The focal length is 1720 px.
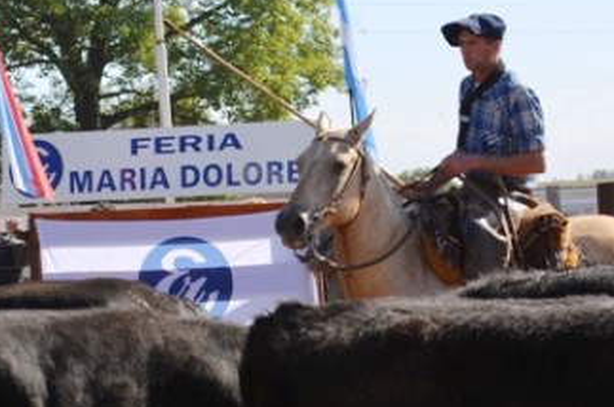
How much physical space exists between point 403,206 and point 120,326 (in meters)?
4.92

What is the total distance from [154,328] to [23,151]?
445 inches

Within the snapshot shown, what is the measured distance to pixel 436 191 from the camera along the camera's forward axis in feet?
34.1

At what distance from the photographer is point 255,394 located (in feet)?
15.9

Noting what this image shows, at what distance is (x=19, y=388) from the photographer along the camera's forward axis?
539 centimetres

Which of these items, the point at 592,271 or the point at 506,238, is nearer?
the point at 592,271

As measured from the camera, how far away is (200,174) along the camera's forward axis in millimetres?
15692

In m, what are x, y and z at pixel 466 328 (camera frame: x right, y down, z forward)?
(0.44, 0.34, 4.73)

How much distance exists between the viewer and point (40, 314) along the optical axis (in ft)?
18.9

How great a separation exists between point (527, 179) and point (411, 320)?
5.72 meters

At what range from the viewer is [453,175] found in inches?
401

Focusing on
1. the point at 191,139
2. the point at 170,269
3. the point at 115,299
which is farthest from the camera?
the point at 191,139

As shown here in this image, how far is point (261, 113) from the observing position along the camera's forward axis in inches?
1683

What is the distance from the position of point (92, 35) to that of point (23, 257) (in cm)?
2840

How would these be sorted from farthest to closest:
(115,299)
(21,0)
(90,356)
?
(21,0), (115,299), (90,356)

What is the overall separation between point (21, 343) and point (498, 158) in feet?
16.5

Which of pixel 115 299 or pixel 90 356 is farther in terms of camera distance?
pixel 115 299

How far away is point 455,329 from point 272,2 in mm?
39237

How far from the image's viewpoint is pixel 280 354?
188 inches

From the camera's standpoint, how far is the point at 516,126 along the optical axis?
10.1 metres

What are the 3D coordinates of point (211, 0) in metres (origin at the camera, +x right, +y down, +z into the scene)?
(-2.42, -5.15, 43.78)

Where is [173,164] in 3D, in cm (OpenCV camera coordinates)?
(-121, -36, 1574)
